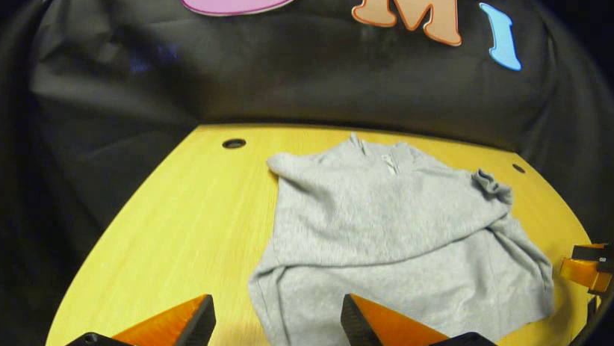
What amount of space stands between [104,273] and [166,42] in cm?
53.0

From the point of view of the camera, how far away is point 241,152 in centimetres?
47.0

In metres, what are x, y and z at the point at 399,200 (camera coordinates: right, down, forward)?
(0.122, 0.038, 0.293)

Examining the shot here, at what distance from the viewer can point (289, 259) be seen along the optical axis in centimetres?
22.6

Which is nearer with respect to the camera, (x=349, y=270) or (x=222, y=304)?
(x=222, y=304)

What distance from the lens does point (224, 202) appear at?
0.327m

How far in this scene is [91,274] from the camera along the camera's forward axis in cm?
17.7

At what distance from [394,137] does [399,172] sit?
26.0 centimetres

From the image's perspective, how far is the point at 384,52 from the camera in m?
0.480

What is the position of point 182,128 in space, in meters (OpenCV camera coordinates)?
(-0.327, -0.143, 0.571)

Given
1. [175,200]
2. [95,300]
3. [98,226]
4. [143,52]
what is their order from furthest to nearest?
[98,226] → [143,52] → [175,200] → [95,300]

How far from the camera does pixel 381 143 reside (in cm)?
56.8

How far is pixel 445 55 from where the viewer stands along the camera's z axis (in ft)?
1.587

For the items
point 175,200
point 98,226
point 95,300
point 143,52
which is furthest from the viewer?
point 98,226

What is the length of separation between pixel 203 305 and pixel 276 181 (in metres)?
0.283

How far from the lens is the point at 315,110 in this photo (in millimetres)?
573

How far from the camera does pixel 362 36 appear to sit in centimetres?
45.2

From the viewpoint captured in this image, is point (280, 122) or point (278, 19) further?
point (280, 122)

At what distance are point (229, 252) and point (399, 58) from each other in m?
0.582

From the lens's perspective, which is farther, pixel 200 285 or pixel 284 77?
pixel 284 77

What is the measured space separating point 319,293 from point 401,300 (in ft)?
0.285

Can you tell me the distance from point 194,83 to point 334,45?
0.334 m

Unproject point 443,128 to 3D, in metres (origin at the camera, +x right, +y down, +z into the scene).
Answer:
(0.404, -0.157, 0.616)
